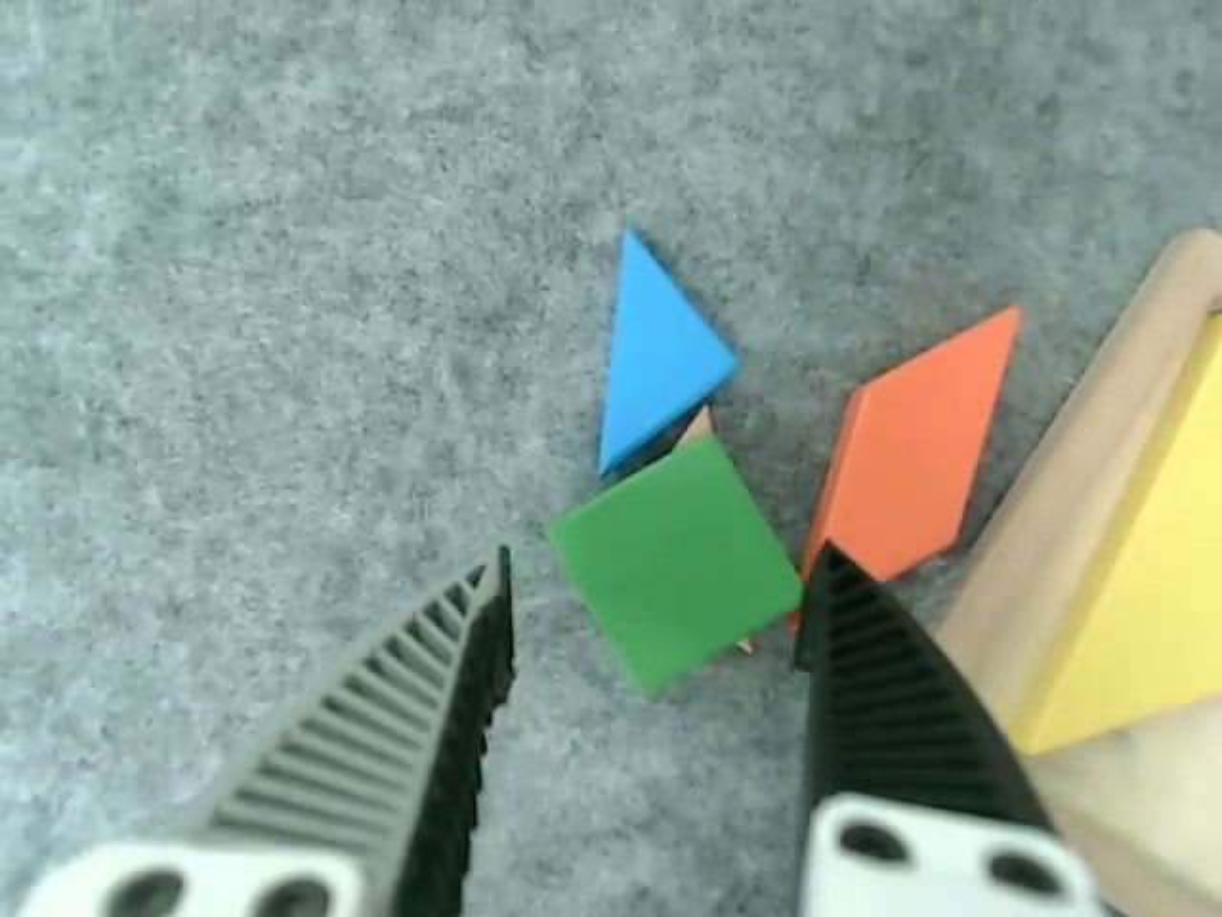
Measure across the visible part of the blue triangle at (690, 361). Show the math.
Real size ~ 2.2 cm
Endpoints: (610, 352), (735, 366)
Size in pixels = sqrt((735 - 610)**2 + (366 - 352)**2) = 126 px
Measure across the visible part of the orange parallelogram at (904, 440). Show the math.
Real size ~ 2.4 cm
Endpoints: (843, 421), (978, 464)
Size in pixels = sqrt((978 - 843)**2 + (464 - 421)**2) = 142 px
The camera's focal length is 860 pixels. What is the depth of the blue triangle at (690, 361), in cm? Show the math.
Distance = focal length * real size / size in pixels = 860 * 2.2 / 126 = 15.0 cm
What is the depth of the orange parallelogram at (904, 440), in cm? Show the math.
Distance = focal length * real size / size in pixels = 860 * 2.4 / 142 = 14.5 cm
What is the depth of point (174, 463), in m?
0.152
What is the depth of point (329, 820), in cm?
8.2
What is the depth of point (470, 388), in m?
0.154
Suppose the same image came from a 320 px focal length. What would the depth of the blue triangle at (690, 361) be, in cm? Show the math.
Distance = focal length * real size / size in pixels = 320 * 2.2 / 126 = 5.6 cm
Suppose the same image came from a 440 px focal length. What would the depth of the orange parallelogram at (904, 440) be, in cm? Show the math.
Distance = focal length * real size / size in pixels = 440 * 2.4 / 142 = 7.4 cm
